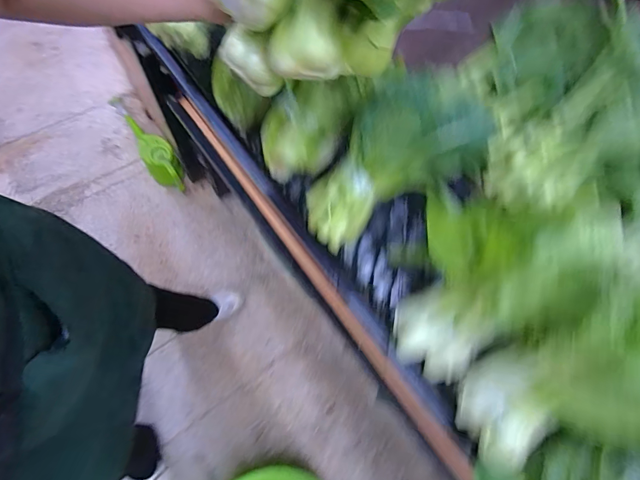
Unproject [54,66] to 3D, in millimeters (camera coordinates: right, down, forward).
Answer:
(-1273, -830, 1657)

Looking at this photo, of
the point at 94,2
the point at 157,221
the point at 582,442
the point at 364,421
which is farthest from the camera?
the point at 157,221

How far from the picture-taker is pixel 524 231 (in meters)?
0.328

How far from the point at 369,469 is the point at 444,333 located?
0.975m

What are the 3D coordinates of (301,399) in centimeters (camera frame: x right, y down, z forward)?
(-6.1, 53.0, 119.4)

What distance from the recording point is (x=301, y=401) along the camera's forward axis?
1.193 metres

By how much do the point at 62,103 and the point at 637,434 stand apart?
2108 millimetres

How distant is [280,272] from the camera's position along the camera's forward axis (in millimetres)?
1379

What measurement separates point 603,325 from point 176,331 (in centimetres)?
119.8

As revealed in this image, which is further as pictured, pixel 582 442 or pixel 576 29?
pixel 576 29

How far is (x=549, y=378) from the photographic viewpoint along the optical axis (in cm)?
35.0

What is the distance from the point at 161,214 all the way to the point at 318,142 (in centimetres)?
114.4

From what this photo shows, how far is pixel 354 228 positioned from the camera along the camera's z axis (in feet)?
1.528

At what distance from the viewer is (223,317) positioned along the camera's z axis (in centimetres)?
124.3

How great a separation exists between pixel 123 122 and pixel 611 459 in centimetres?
186.1

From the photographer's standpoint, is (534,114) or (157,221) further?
(157,221)

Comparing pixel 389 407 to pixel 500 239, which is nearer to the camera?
pixel 500 239

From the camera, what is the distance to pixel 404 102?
0.420m

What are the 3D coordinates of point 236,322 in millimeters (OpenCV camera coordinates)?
(-295, 289, 1258)

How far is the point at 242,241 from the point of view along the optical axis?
1427 millimetres

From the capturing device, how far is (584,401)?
332 mm

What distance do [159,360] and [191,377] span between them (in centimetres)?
12.3

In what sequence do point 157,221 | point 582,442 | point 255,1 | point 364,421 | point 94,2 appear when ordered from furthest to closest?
1. point 157,221
2. point 364,421
3. point 582,442
4. point 94,2
5. point 255,1
